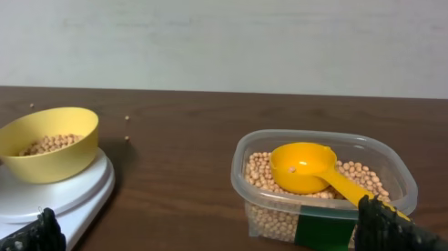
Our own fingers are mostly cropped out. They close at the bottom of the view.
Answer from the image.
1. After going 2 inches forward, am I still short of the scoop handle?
yes
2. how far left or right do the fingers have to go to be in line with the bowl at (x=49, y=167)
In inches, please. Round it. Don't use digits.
left six inches
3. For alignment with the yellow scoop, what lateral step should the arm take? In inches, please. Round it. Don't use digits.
right four inches
